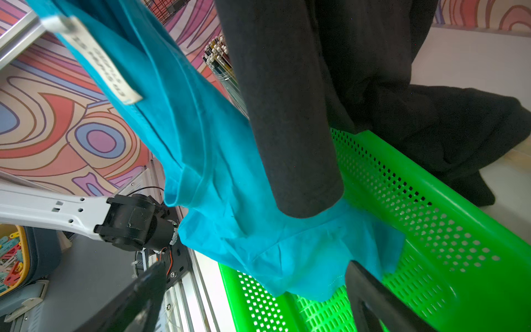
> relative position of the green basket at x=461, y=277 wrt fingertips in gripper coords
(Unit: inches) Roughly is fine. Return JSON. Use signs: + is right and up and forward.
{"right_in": 9, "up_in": -4, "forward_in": 3}
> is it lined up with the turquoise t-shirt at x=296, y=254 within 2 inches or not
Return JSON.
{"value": false}
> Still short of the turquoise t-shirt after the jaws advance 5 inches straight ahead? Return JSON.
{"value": false}
